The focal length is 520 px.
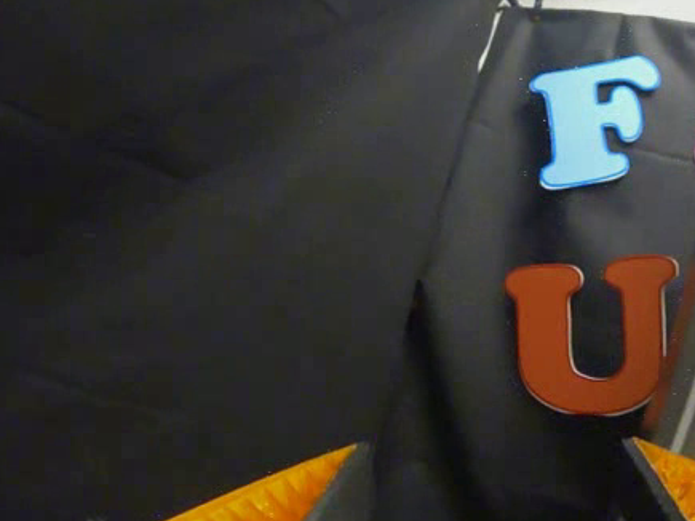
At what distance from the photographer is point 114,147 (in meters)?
0.57

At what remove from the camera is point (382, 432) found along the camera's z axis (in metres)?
0.95

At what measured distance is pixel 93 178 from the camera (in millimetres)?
565

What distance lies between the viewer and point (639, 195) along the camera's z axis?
2.856 feet

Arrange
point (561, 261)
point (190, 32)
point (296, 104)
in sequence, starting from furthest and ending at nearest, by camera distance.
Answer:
1. point (561, 261)
2. point (296, 104)
3. point (190, 32)

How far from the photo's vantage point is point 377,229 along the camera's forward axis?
889 millimetres

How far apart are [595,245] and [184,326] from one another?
29.07 inches

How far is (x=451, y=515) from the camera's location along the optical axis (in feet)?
3.00

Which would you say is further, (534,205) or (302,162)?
(534,205)

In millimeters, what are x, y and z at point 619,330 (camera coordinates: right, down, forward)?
(487, 154, 848)

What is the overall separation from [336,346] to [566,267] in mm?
459

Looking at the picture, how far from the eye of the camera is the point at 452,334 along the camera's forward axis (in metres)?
0.96

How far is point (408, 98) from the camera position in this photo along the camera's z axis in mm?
895

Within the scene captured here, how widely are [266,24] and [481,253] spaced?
0.63m

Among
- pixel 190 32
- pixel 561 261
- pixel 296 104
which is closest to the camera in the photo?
pixel 190 32

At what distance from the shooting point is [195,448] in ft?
2.31

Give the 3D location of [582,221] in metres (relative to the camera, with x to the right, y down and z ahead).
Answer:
(0.449, -0.084, 0.923)

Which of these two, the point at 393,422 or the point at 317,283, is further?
the point at 393,422

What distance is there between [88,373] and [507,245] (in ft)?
2.62

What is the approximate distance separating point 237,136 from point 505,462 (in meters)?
0.79

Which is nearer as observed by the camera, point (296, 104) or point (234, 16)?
point (234, 16)

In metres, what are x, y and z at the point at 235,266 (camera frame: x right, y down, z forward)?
(-0.160, 0.010, 0.719)

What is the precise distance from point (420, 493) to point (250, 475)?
0.35 meters
